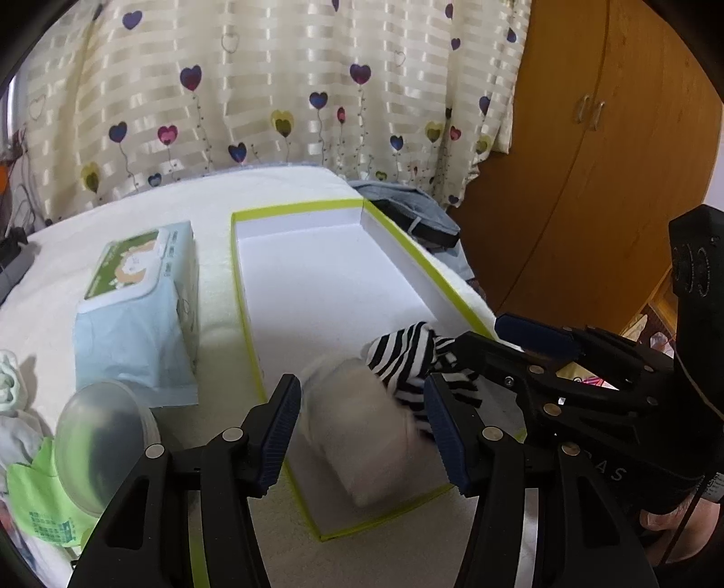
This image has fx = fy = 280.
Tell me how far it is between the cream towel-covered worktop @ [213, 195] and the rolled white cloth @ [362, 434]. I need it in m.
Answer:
Roughly 0.386 m
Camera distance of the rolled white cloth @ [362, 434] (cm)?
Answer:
Roughly 11.5 cm
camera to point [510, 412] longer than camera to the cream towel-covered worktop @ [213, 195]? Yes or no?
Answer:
No
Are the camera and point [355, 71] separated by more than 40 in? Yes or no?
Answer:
No
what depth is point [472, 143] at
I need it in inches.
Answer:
Roughly 28.1 in
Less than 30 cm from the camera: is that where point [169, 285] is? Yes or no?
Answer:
Yes
